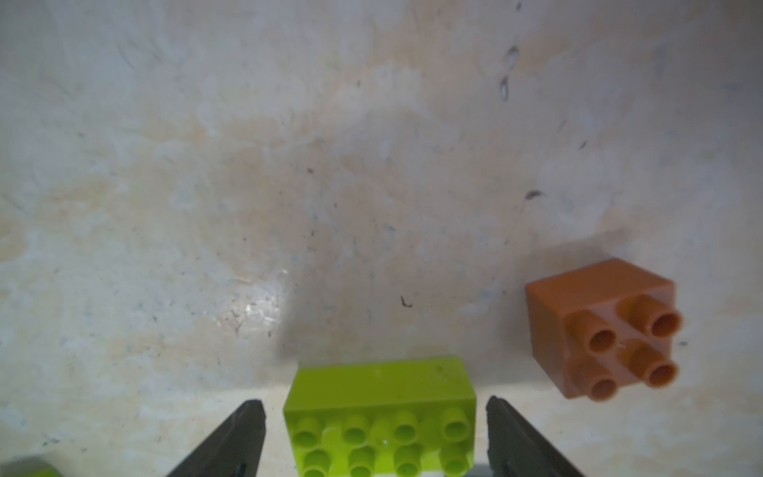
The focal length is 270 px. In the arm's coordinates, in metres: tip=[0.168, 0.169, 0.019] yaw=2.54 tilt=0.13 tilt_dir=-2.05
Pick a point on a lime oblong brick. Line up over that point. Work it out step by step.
Lime oblong brick: at (380, 412)
Going straight down, the gripper lands at: (378, 406)
Gap right in the image ≈ 0.000 m
Gap up in the image ≈ 0.005 m, after correcting for the viewing angle (in raw pixels, the point is below the landing spot)
Image right, in the arm's axes = (cos(yaw), sin(yaw)) = (cos(2.54), sin(2.54)) = (-0.824, 0.566)
Image up, in the arm's axes = (-sin(yaw), cos(yaw)) = (-0.566, -0.824)
Move = gap right × image right + gap up × image up = 0.000 × (-0.824, 0.566) + 0.005 × (-0.566, -0.824) = (-0.003, -0.004) m
New position = tip + move = (0.168, 0.169) + (-0.003, -0.004) = (0.165, 0.165) m
Distance to move = √((-0.003)² + (-0.004)²) = 0.005 m
Lined up before moving (within 0.02 m)? 0.005 < 0.02, so yes
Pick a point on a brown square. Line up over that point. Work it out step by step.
Brown square: at (598, 321)
Going straight down, the gripper lands at: (378, 406)
Gap right in the image ≈ 0.062 m
Gap up in the image ≈ 0.037 m
Image right, in the arm's axes = (cos(yaw), sin(yaw)) = (cos(2.54), sin(2.54)) = (-0.824, 0.566)
Image up, in the arm's axes = (-sin(yaw), cos(yaw)) = (-0.566, -0.824)
Move = gap right × image right + gap up × image up = 0.062 × (-0.824, 0.566) + 0.037 × (-0.566, -0.824) = (-0.072, 0.005) m
New position = tip + move = (0.168, 0.169) + (-0.072, 0.005) = (0.096, 0.174) m
Distance to move = √((-0.072)² + 0.005²) = 0.072 m
Lined up before moving (within 0.02 m)? 0.072 ≥ 0.02, so no
